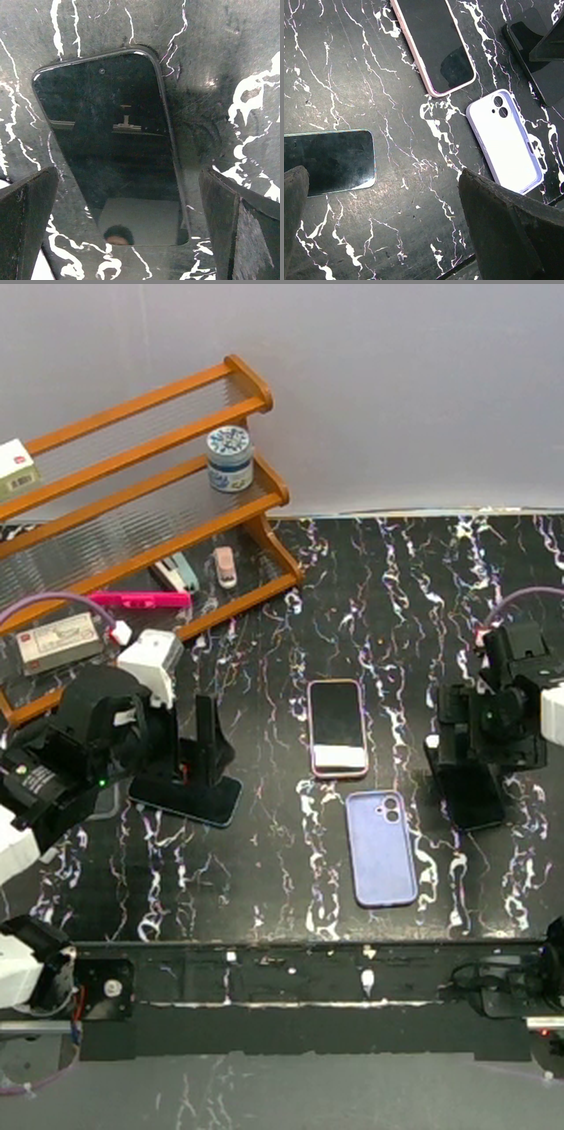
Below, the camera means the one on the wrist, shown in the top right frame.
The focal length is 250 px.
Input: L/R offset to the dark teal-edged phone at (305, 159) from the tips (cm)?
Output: Left: 9 cm
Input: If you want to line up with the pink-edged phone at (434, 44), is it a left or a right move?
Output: Right
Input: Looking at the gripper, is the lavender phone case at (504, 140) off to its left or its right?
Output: Right
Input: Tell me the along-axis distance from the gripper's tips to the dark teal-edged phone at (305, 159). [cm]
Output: 8 cm
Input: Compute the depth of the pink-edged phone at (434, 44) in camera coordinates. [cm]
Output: 33 cm
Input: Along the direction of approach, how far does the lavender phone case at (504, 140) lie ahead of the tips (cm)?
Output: 15 cm
